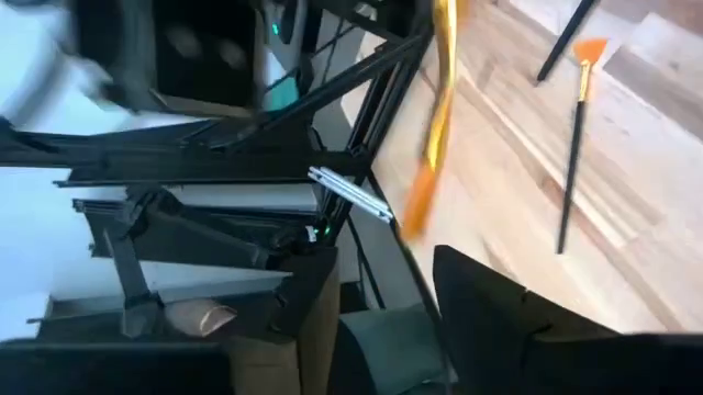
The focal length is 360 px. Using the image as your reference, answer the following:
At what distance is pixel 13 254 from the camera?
2.582 metres

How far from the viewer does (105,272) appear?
114.77 inches

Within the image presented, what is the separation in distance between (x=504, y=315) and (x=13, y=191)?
3338 mm

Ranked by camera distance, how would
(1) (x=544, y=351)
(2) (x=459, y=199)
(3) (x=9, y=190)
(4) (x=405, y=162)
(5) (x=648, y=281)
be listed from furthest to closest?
(3) (x=9, y=190), (4) (x=405, y=162), (2) (x=459, y=199), (5) (x=648, y=281), (1) (x=544, y=351)

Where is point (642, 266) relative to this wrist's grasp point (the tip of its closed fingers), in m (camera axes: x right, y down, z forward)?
(0.194, 0.031, 0.144)

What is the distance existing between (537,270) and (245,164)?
0.391 meters

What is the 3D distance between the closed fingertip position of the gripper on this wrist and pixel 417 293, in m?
0.420

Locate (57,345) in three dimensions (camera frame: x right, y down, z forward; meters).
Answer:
(-0.029, 0.014, 0.034)

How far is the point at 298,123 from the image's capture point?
0.496 m

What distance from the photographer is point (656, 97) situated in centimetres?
24.5

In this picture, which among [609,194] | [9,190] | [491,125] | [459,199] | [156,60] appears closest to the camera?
[156,60]

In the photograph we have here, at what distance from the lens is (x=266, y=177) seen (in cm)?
52.7

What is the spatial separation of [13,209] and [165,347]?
3392 millimetres

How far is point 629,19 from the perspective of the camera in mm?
259

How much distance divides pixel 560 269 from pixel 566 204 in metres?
0.057

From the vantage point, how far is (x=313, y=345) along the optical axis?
68mm

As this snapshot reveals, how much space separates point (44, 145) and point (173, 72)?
43.8cm

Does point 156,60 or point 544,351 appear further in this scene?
point 156,60

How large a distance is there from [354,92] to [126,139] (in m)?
0.373

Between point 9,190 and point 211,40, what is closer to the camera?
point 211,40

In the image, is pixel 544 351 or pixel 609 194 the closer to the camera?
pixel 544 351

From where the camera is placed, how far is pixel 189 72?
0.124 metres

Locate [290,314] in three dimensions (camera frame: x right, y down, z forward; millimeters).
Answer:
(-12, 21, 64)

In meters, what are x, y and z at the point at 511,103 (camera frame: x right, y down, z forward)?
(0.153, -0.094, 0.354)

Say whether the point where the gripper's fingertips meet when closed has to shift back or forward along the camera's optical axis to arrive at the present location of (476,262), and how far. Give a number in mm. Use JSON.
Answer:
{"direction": "back", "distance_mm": 18}

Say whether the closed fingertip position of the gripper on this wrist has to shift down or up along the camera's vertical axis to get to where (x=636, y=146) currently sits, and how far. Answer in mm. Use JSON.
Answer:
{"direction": "up", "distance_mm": 55}

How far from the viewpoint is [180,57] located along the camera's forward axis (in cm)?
12.1
